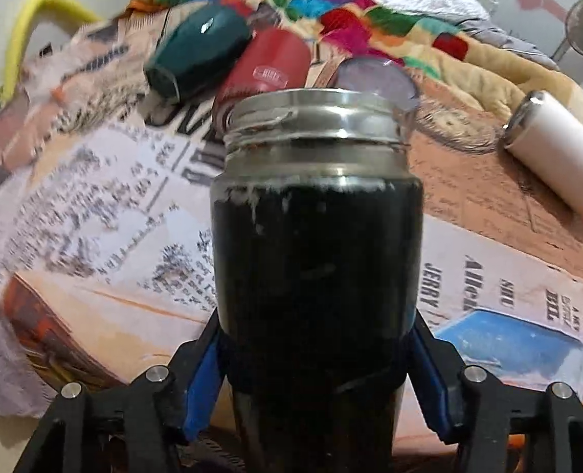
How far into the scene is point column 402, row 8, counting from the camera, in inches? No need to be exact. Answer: ~25 in.
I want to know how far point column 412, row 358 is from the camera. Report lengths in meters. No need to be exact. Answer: ~0.09 m.
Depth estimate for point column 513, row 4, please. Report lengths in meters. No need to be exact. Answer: ~1.17 m.
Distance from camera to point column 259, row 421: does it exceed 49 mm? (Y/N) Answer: Y.
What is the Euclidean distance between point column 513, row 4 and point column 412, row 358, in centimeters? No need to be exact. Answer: ~226 cm.
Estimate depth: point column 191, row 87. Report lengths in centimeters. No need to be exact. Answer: ~23 cm.
